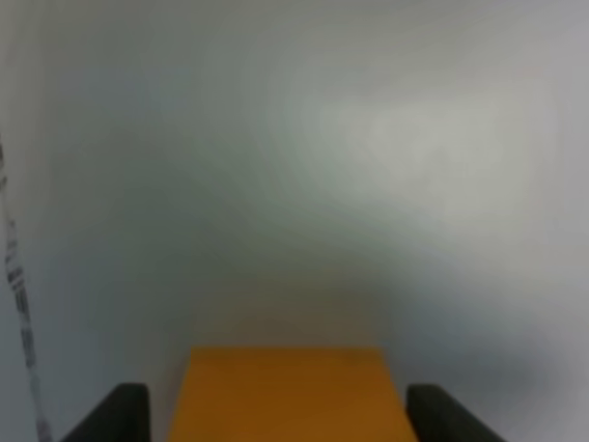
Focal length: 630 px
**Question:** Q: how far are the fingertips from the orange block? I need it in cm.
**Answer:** It measures 1.7 centimetres.

